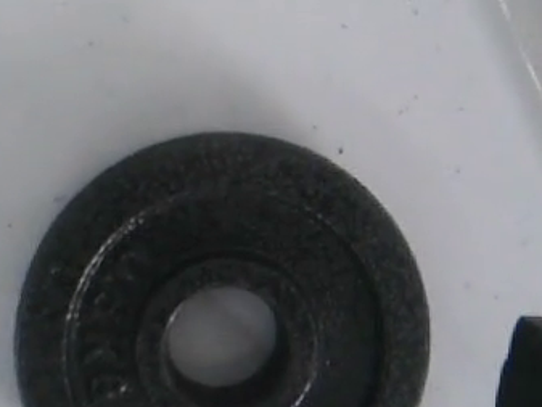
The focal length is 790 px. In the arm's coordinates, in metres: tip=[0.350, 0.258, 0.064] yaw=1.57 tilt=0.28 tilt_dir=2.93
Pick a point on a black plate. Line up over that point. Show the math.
Black plate: pixel (224, 337)
Spot straight below the gripper: (158, 283)
Error right in the image ~ 0.016 m
Error up in the image ~ -0.016 m
Image right, in the arm's axes = (cos(yaw), sin(yaw)) = (cos(1.57), sin(1.57)) = (0.001, 1.000)
Image up, in the arm's axes = (-sin(yaw), cos(yaw)) = (-1.000, 0.001)
Move = error right * image right + error up * image up = 0.016 * (0.001, 1.000) + (-0.016) * (-1.000, 0.001) = (0.016, 0.016) m
Target = tip + move = (0.350, 0.258) + (0.016, 0.016) = (0.366, 0.274) m
Length of the move = sqrt(0.016**2 + 0.016**2) = 0.023 m
Lined up before moving (within 0.02 m)? 0.023 >= 0.02, so no
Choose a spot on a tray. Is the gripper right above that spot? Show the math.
Tray: pixel (148, 0)
Spot straight below the gripper: (158, 283)
Error right in the image ~ -0.003 m
Error up in the image ~ 0.062 m
Image right, in the arm's axes = (cos(yaw), sin(yaw)) = (cos(1.57), sin(1.57)) = (0.001, 1.000)
Image up, in the arm's axes = (-sin(yaw), cos(yaw)) = (-1.000, 0.001)
Move = error right * image right + error up * image up = -0.003 * (0.001, 1.000) + 0.062 * (-1.000, 0.001) = (-0.062, -0.003) m
Target = tip + move = (0.350, 0.258) + (-0.062, -0.003) = (0.288, 0.255) m
Length of the move = sqrt((-0.062)**2 + (-0.003)**2) = 0.062 m
Lined up (within 0.02 m)? 0.062 >= 0.02, so no
